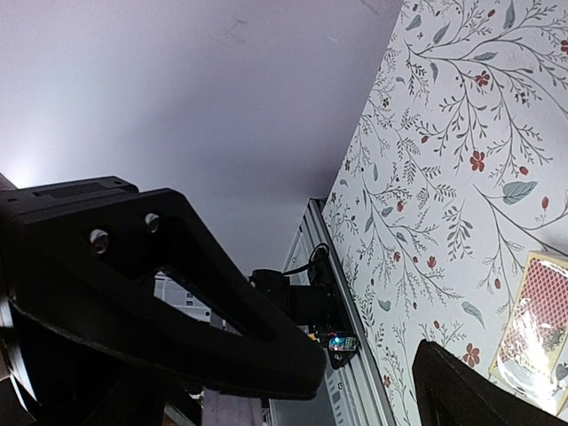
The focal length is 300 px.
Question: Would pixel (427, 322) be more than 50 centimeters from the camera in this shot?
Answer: no

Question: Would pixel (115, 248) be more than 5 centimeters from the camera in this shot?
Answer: yes

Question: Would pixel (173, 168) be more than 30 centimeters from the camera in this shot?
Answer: yes

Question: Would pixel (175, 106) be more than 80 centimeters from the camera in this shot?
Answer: no

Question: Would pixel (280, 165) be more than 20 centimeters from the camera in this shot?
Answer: yes

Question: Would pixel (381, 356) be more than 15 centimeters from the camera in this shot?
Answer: yes

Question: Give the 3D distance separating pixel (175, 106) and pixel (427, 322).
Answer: 46.2 centimeters

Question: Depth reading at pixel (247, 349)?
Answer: 6.0 centimeters

